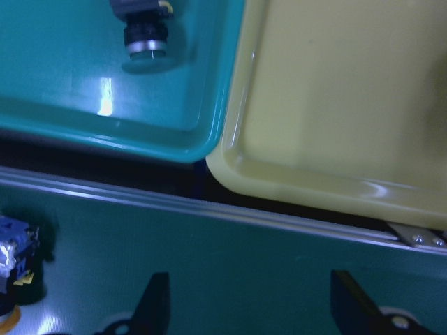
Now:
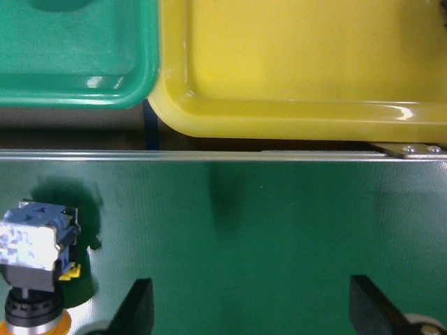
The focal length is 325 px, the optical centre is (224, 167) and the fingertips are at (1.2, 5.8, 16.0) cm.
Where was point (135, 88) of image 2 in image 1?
[199, 148]
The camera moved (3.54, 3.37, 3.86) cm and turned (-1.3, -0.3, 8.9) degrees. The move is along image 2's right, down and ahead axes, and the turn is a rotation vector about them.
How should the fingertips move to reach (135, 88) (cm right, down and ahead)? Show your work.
Match in image 1: (199, 148)
Lens distortion: small
Corrected for the turn = (199, 148) rotated by (1.3, 0.3, -8.9) degrees = (197, 145)
Shift in x = 197 − 135 = 62 px
Pixels from centre = 197 − 224 = -27 px
Depth = (focal length × move right − pixels from centre × move ahead) / shift = (325 × 3.54 − (-27) × 3.86) / 62 = (1150.5 − (-104.22)) / 62 = 1254.72 / 62 = 20.2 cm
Right of the camera = (x − centre x) × depth / focal length = (135 − 224) × 20.2 / 325 = -5.5 cm
Down from the camera = (y − centre y) × depth / focal length = (88 − 167) × 20.2 / 325 = -4.9 cm
Offset = (right, down, depth) − fingertips = (-5.5, -4.9, 20.2) − (1.2, 5.8, 16.0) = (-6.7, -10.7, 4.2) cm
Between the fingers? no
